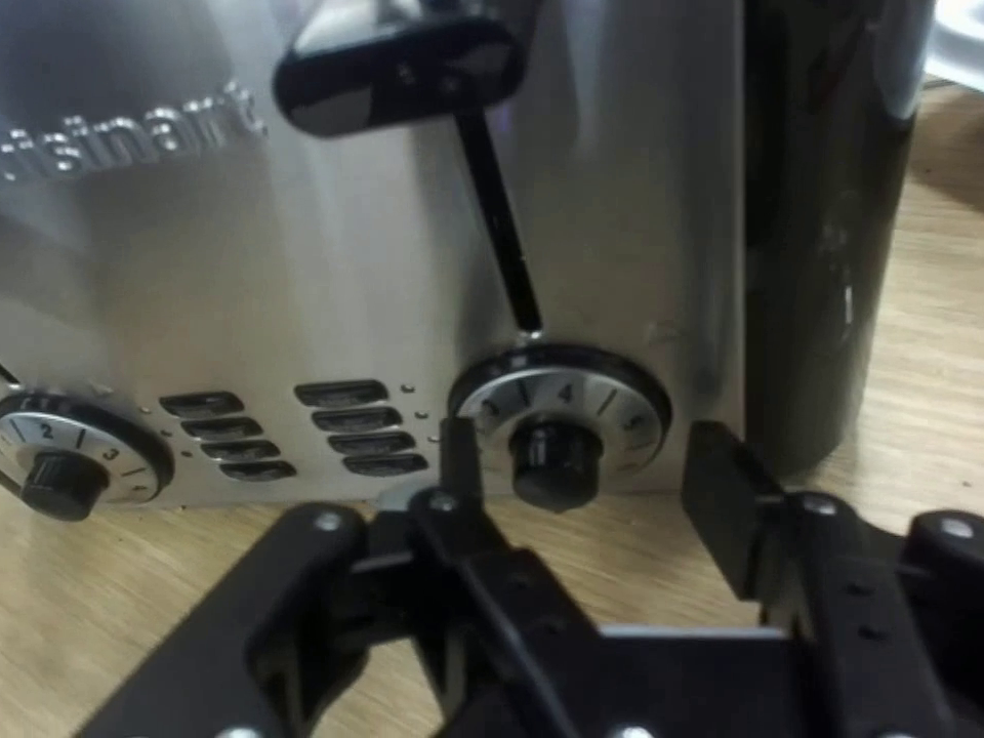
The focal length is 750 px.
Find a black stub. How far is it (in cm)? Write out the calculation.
Position in the image: (558, 473)
Endpoints: (557, 419), (557, 511)
Size in the image = 511 − 419 = 92 px
Actual size ≈ 2.1 cm
Depth = focal length × actual size ÷ size in the image = 750 × 2.1 ÷ 92 = 17.1 cm
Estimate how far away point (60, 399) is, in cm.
19.0
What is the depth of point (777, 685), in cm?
8.8
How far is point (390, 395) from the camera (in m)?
0.17
